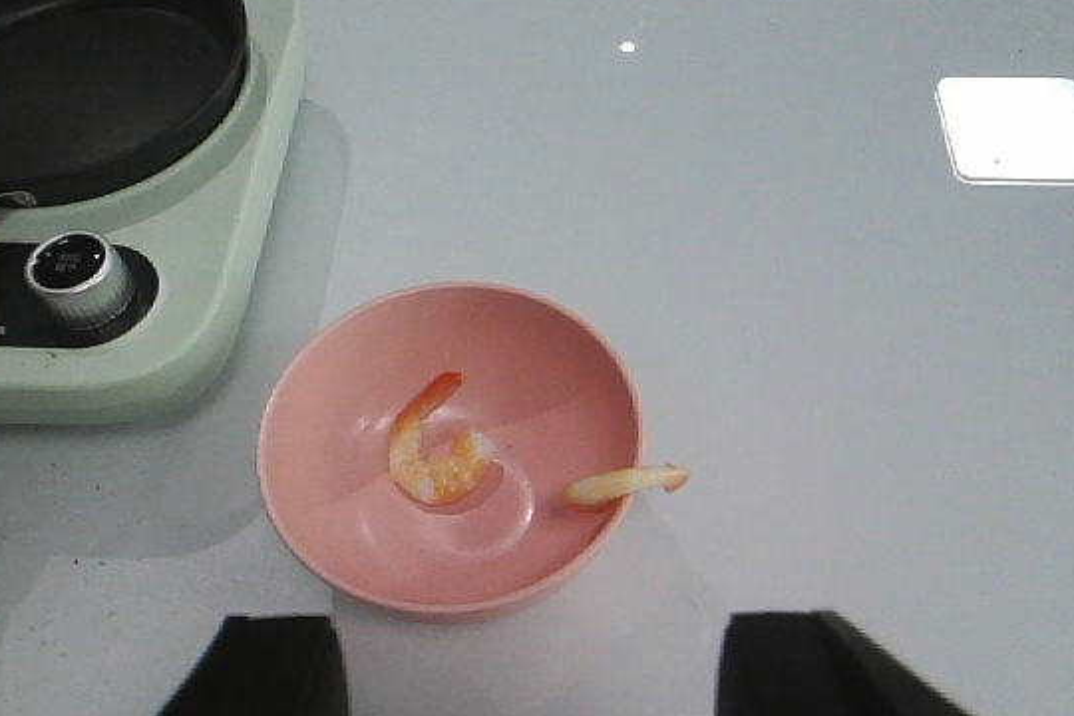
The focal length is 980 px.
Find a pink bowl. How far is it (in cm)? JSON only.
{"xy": [547, 388], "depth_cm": 39.0}
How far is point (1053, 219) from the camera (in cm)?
45.9
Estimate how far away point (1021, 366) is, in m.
0.417
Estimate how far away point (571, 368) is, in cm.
37.8
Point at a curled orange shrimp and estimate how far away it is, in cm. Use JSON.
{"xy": [438, 482], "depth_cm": 38.7}
